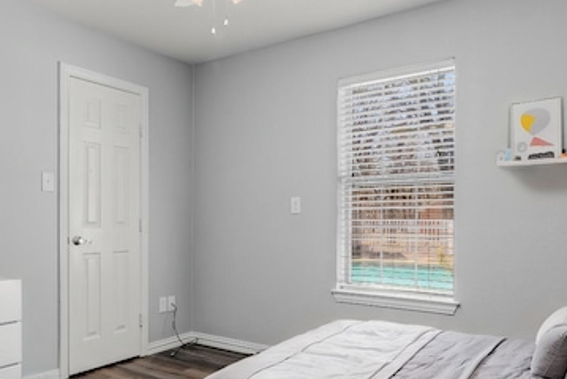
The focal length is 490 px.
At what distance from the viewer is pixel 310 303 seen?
3.89 m

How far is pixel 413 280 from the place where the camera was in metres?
3.53

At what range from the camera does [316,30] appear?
12.9 ft

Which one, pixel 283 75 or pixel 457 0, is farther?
pixel 283 75

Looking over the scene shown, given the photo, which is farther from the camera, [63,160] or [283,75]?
[283,75]

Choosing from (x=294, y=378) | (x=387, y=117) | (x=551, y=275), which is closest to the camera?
(x=294, y=378)

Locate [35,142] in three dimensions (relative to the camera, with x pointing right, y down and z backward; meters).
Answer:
(-1.74, -0.32, -3.32)

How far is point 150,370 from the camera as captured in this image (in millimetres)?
3613

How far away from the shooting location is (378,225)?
371 centimetres

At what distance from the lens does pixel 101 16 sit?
3.57 metres

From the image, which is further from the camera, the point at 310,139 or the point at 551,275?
the point at 310,139

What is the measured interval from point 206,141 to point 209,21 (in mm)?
1214

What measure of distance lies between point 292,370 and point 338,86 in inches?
98.0

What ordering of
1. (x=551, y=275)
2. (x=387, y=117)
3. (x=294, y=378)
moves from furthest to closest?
(x=387, y=117) → (x=551, y=275) → (x=294, y=378)

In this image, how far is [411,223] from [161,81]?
2.48 meters

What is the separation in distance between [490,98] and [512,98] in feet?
0.43

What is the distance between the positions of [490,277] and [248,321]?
2.01m

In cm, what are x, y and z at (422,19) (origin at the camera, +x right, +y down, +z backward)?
(95, -117, -354)

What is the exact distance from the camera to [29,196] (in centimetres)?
327

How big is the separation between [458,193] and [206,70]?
8.42 feet

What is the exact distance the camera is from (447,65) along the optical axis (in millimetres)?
3444

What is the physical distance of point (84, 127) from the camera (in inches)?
144

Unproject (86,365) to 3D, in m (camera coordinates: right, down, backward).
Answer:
(-1.50, 1.34, -3.51)
